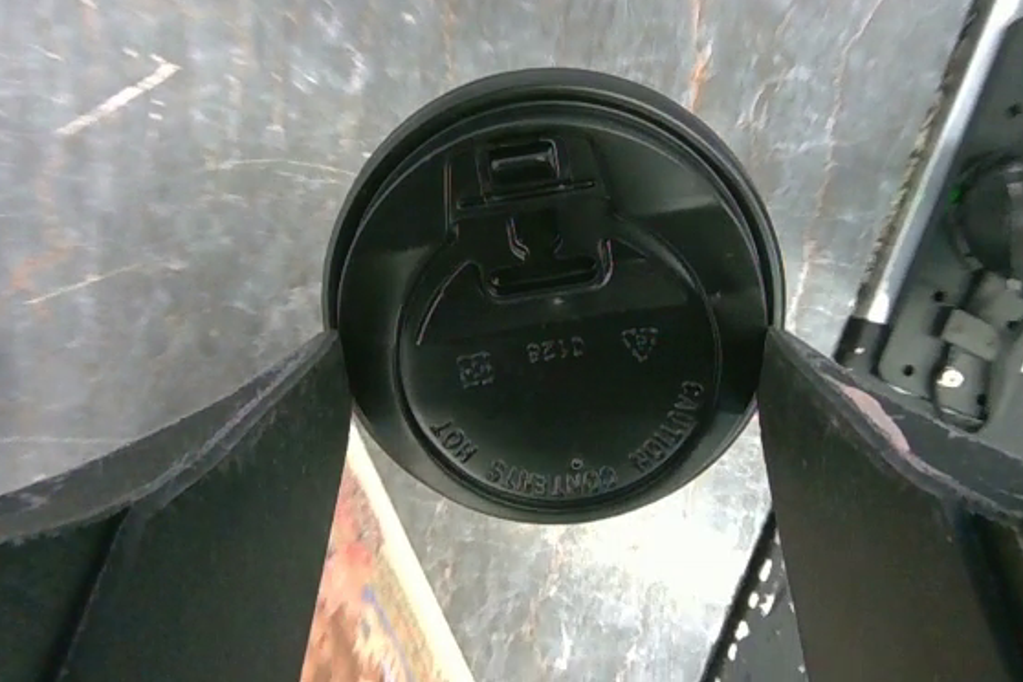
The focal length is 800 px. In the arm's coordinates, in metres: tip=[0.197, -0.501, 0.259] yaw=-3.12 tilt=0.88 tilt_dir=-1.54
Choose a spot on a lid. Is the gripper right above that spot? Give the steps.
Lid: pixel (554, 281)
Going straight down, the gripper lands at: (554, 347)
Offset right in the image ≈ 0.000 m
Offset up in the image ≈ 0.013 m
Image right, in the arm's axes = (cos(yaw), sin(yaw)) = (cos(-3.12), sin(-3.12)) = (-1.000, -0.022)
Image up, in the arm's axes = (-sin(yaw), cos(yaw)) = (0.022, -1.000)
Move = offset right × image right + offset up × image up = 0.000 × (-1.000, -0.022) + 0.013 × (0.022, -1.000) = (0.000, -0.013) m
New position = tip + move = (0.197, -0.501) + (0.000, -0.013) = (0.197, -0.514) m
Distance to move = √(0.000² + (-0.013)²) = 0.013 m
Lined up (within 0.02 m)? 0.013 < 0.02, so yes
